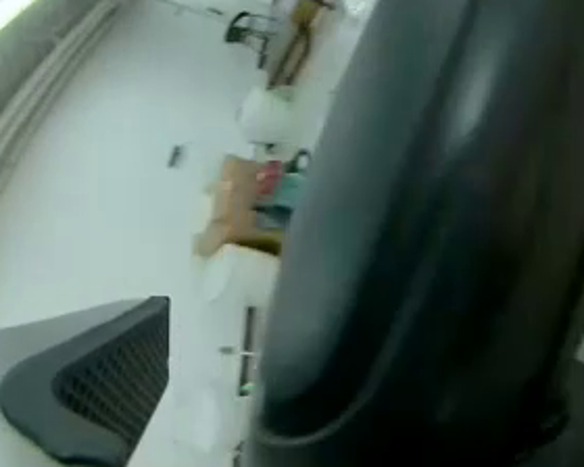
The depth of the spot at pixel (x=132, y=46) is 3.28 metres.
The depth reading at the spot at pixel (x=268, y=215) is 2.14 metres.
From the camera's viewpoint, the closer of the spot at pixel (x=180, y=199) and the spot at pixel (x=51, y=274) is the spot at pixel (x=51, y=274).
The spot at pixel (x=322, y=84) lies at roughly 2.52 metres from the camera.
